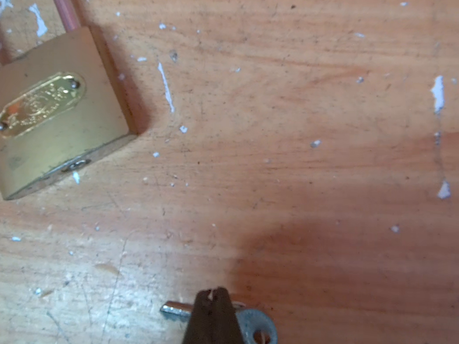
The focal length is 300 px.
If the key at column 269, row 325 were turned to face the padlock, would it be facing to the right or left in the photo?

left

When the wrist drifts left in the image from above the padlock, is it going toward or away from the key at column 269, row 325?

away from

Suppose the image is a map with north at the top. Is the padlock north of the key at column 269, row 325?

yes

